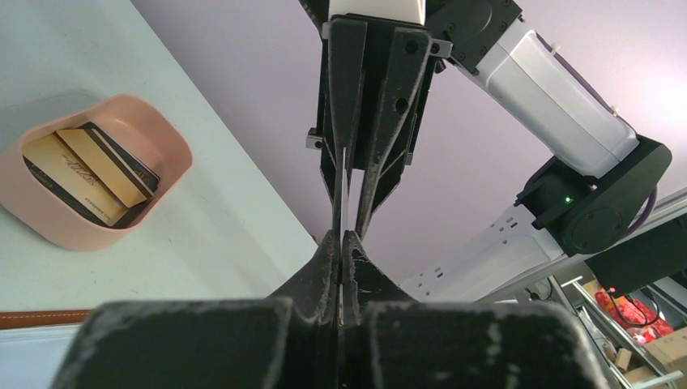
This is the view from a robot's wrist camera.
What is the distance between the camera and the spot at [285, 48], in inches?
25.2
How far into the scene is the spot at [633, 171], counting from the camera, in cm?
32.3
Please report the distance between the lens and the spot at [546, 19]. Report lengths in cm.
56.4
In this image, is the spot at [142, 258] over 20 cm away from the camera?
Yes.
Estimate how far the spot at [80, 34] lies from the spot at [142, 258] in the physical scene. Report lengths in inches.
11.9
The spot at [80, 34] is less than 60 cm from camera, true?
Yes.
